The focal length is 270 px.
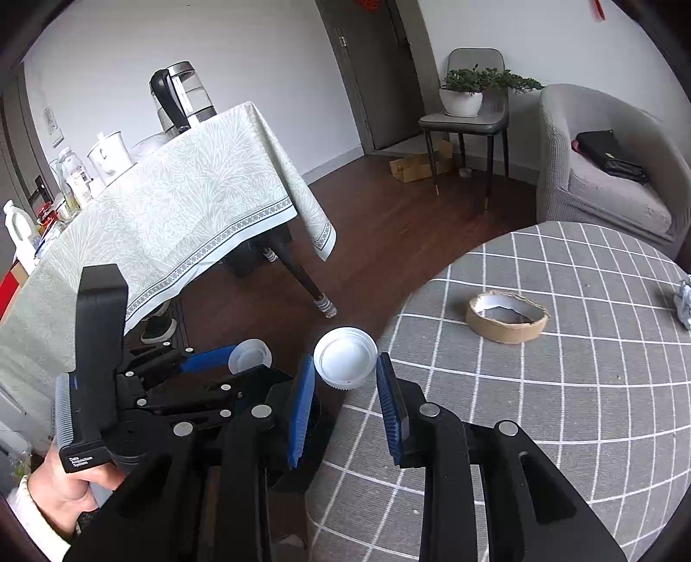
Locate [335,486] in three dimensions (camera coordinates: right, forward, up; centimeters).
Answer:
(-0.6, 12.7, -11.6)

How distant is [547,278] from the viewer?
7.27 inches

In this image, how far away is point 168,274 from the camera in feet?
1.533

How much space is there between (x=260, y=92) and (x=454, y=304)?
6.351ft

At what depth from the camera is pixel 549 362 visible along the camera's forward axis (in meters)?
0.138

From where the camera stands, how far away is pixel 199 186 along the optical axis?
44.9 cm

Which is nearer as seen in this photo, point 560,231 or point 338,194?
point 560,231

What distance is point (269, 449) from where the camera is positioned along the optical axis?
0.067m

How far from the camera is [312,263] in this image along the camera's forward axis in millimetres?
1200

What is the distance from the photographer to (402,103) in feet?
6.744

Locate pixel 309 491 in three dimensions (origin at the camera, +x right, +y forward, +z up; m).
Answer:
(-0.022, 0.133, -0.128)

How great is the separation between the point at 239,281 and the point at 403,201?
0.972 meters

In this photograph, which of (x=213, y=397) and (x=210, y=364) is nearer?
(x=213, y=397)

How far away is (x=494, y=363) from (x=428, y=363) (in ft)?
0.156

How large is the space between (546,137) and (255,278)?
1.350 metres

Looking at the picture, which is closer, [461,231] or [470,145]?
[461,231]

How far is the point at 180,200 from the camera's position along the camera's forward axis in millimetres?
434

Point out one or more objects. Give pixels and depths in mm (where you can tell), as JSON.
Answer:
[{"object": "small white label", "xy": [84, 460]}, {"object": "cloth-covered table", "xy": [194, 194], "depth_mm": 450}, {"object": "bottles", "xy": [74, 174]}, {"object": "red ornament", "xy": [367, 4]}]
